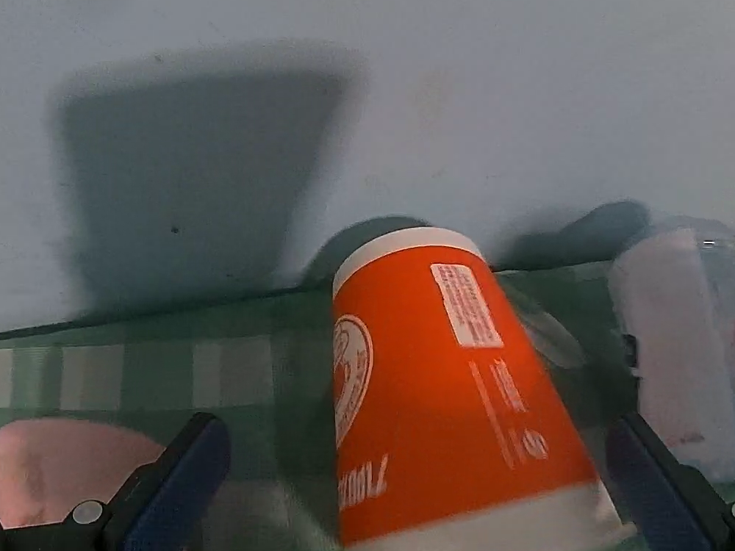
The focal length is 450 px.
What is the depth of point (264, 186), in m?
0.145
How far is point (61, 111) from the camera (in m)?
0.092
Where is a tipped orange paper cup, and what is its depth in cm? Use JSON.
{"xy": [447, 400], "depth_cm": 11.3}
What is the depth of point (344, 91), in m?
0.119
